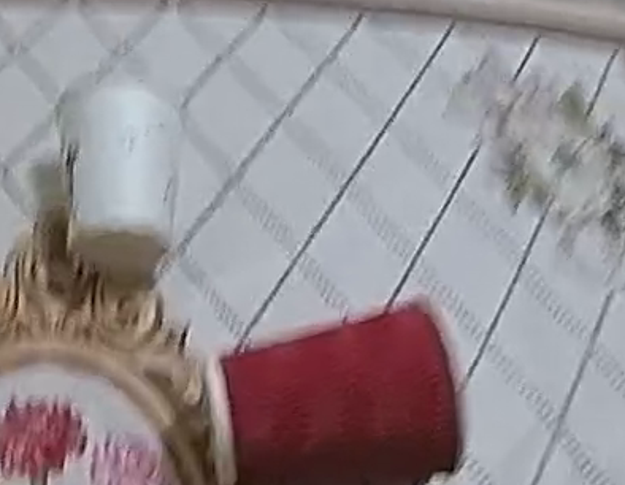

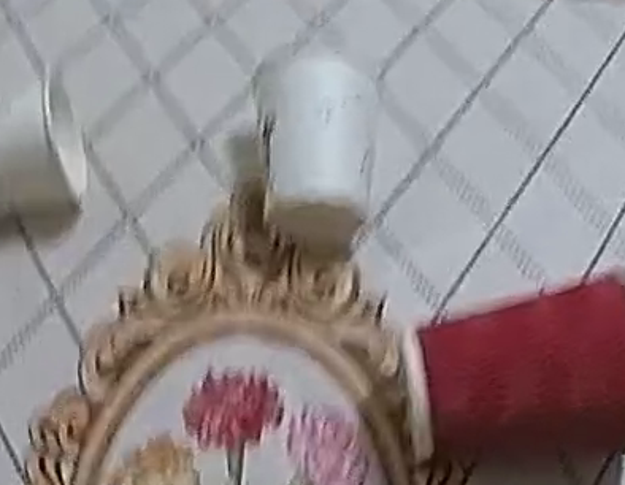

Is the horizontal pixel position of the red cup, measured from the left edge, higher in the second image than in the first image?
Yes.
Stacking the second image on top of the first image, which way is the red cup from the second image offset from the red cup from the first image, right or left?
Right.
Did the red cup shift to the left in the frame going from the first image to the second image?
No.
